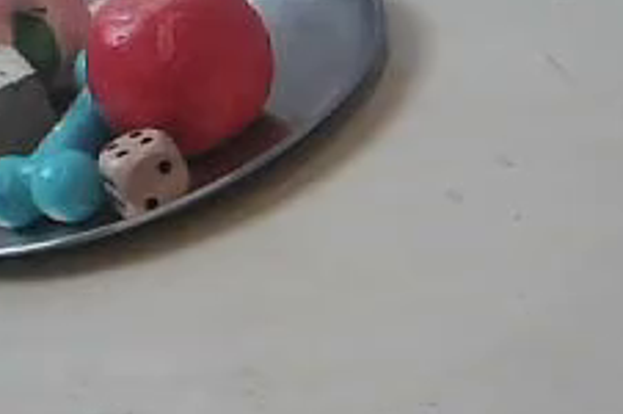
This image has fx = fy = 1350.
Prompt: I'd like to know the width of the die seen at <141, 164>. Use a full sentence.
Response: From the image, the width of the die seen at <141, 164> is estimated at 0.032 meters.

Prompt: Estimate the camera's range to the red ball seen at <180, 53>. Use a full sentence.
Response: The red ball seen at <180, 53> is at a depth of 0.555 meters.

